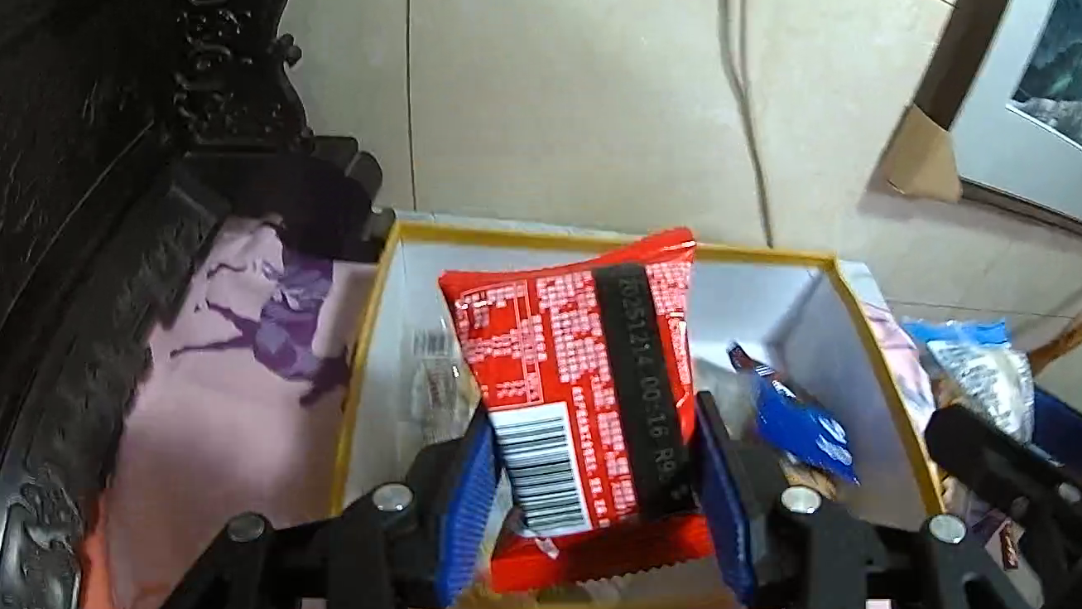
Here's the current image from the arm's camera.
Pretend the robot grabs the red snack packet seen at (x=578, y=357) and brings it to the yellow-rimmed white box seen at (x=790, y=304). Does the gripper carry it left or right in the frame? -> Right
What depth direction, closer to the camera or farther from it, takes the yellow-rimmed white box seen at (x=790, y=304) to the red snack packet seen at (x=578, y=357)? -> Closer
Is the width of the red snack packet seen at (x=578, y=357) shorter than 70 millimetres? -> Yep
